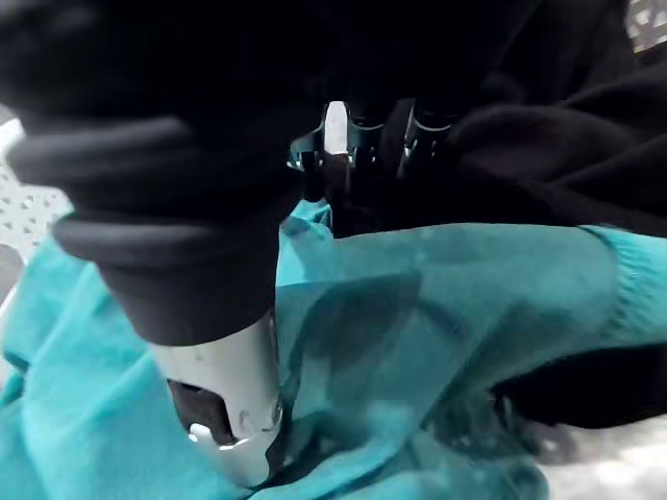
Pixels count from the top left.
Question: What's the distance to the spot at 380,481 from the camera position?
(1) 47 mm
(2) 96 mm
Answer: 2

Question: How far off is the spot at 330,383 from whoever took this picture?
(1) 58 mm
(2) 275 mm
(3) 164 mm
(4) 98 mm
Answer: 4

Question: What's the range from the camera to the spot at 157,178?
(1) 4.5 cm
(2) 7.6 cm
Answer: 1

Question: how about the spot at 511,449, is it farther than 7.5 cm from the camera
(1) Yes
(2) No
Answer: 1

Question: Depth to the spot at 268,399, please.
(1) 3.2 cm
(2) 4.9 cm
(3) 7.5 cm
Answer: 3

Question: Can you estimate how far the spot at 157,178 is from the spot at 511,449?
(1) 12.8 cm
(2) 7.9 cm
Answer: 1

